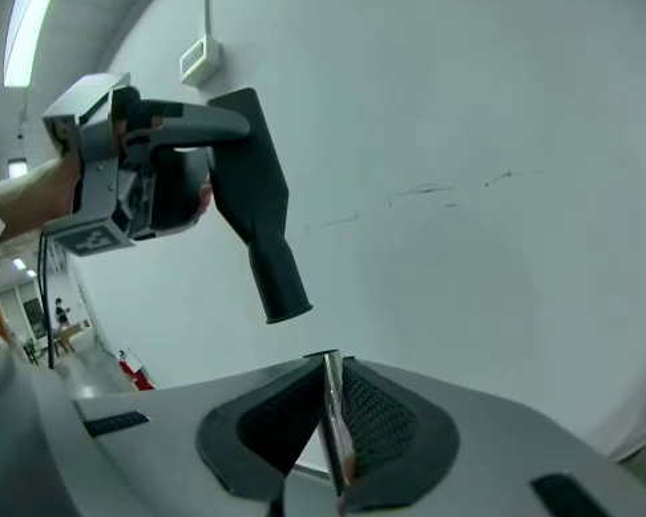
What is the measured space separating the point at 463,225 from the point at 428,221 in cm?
4.8

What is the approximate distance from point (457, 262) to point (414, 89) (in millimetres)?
249

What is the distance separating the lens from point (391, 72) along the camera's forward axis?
0.696ft

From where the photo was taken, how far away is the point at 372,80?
0.738ft

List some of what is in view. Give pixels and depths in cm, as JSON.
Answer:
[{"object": "black nozzle", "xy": [254, 211], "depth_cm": 16.1}]

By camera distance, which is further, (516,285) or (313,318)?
(313,318)

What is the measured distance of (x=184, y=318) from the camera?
0.526m

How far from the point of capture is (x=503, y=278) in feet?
0.734

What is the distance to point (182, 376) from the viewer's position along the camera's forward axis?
0.664 m

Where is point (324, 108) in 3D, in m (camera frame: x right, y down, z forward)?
(0.001, -0.227, 0.260)

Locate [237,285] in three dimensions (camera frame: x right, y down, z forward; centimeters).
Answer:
(-18.1, 5.6, 40.5)

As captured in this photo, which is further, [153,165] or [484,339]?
[484,339]

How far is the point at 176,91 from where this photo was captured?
36.0 cm

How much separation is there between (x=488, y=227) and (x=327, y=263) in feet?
0.791

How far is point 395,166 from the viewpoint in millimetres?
249

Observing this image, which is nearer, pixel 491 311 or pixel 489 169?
pixel 489 169

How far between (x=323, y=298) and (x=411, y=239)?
17.0cm

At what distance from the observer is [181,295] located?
1.650 feet
